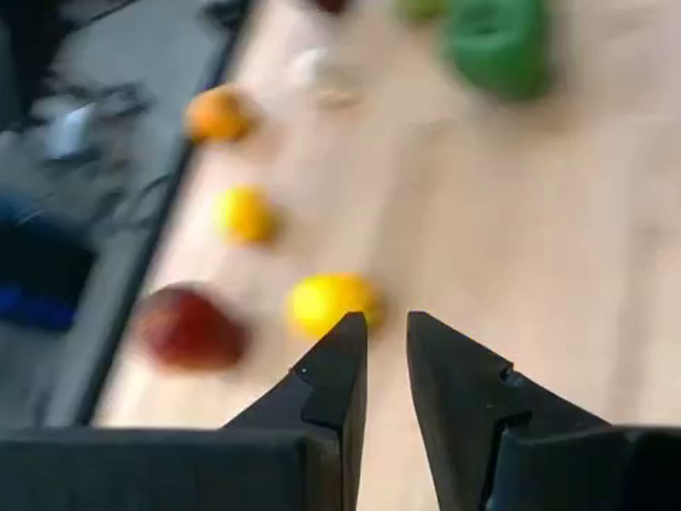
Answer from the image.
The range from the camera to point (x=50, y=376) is 237.6cm.
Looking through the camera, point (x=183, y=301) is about 38.1cm away.
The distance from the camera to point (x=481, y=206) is 33.9cm.
